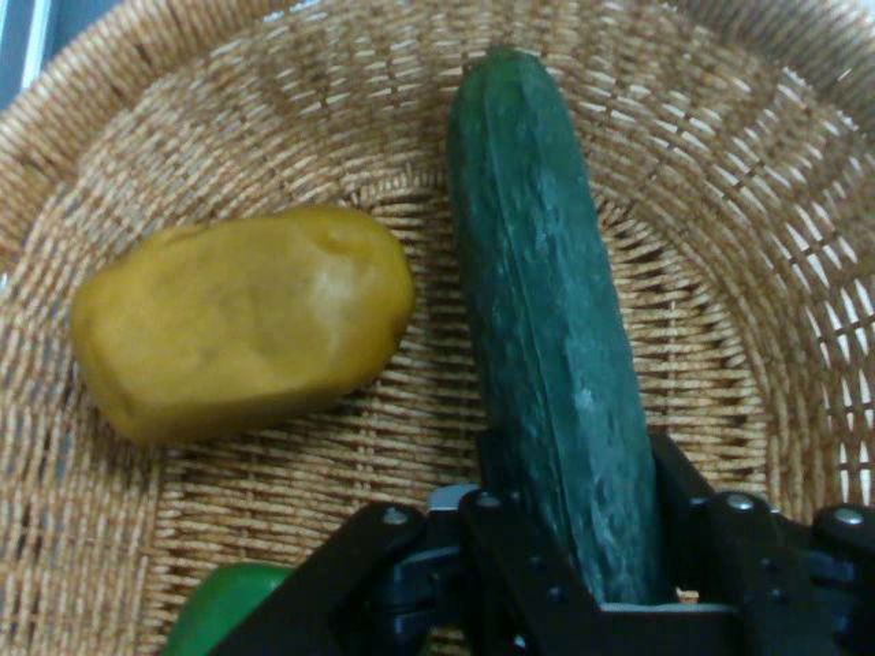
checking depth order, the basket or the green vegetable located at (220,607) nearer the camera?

the green vegetable

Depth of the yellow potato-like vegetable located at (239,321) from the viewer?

20.7cm

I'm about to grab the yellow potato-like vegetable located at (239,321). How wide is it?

5.5cm

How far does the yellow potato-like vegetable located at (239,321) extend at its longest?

8.9cm

